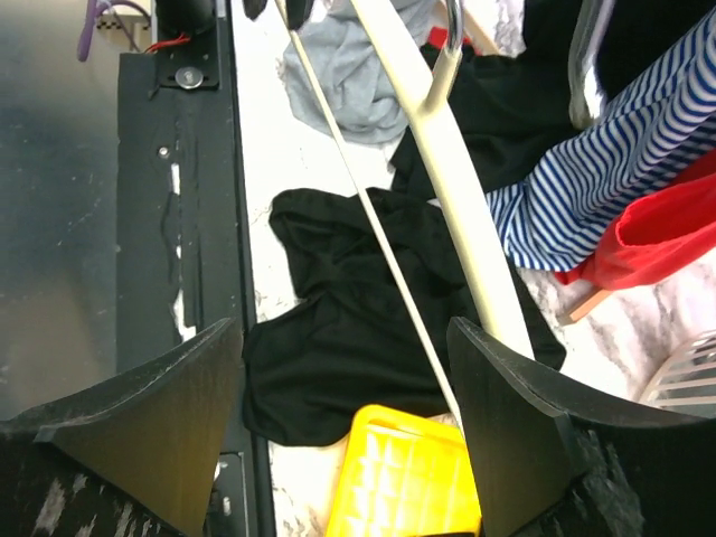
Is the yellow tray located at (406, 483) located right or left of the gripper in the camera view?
Right.

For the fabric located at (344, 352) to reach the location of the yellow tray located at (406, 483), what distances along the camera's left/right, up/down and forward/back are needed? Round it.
6 centimeters right / 13 centimeters down / 0 centimeters forward.

